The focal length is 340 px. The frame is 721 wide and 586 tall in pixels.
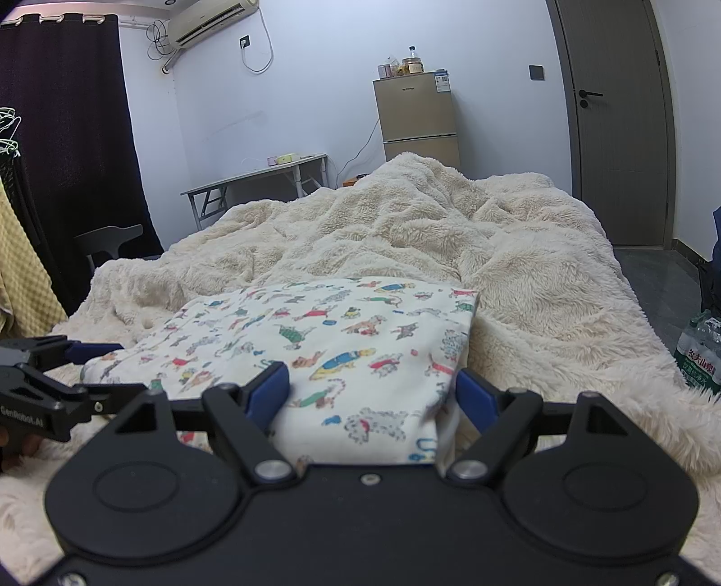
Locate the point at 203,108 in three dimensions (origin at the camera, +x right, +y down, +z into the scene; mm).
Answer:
(-1391, -1531, 2201)

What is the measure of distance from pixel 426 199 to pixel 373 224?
0.101 meters

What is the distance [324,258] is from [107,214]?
1.983 m

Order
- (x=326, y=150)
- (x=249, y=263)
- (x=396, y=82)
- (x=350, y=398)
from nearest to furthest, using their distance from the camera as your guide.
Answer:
1. (x=350, y=398)
2. (x=249, y=263)
3. (x=396, y=82)
4. (x=326, y=150)

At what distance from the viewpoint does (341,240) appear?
54.7cm

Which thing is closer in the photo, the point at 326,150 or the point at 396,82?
the point at 396,82

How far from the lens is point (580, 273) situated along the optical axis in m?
0.316

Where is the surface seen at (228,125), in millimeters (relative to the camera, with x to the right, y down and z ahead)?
(-1129, -1329, 2216)

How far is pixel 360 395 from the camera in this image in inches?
4.34

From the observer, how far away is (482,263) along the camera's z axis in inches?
16.24

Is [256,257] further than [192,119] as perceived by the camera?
No

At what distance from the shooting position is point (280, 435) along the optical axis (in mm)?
98

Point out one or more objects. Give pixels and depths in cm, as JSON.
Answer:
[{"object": "folding tabletop", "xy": [262, 174], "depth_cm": 188.1}]

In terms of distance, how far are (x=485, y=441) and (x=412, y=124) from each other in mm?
1725

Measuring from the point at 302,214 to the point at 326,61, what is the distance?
1404 mm

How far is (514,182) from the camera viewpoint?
90.4cm

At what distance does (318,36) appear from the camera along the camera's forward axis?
1.747 meters

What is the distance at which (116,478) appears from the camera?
0.045 meters
